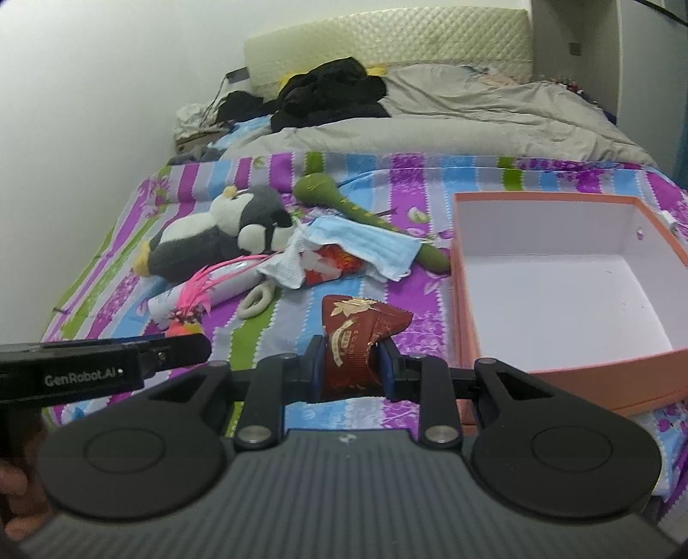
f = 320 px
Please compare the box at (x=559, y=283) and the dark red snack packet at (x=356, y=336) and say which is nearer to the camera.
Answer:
dark red snack packet
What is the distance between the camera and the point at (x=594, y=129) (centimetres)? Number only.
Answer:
73.4
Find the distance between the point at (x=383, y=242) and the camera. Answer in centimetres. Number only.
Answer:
50.4
